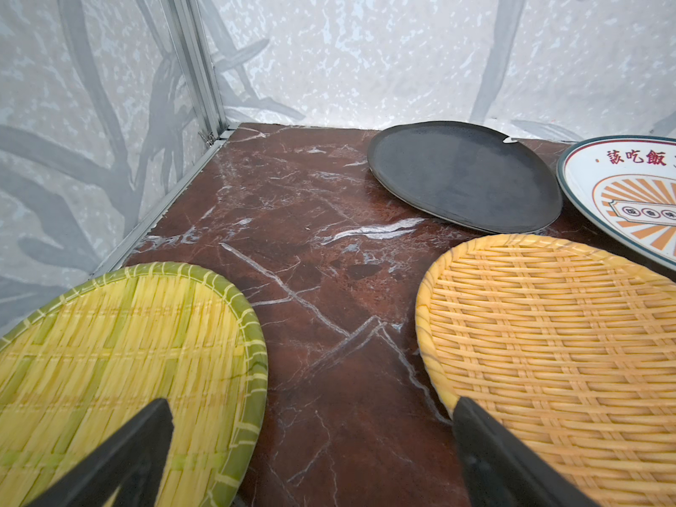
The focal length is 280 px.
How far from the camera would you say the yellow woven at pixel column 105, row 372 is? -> It's roughly 6.2 in from the lens.
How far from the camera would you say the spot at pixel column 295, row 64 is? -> It's roughly 15.3 in from the lens.
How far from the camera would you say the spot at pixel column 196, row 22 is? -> It's roughly 14.1 in from the lens.
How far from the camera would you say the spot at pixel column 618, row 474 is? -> It's roughly 5.4 in from the lens.
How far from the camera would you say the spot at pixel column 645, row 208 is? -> It's roughly 10.9 in from the lens.
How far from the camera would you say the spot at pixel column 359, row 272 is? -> It's roughly 9.1 in from the lens.
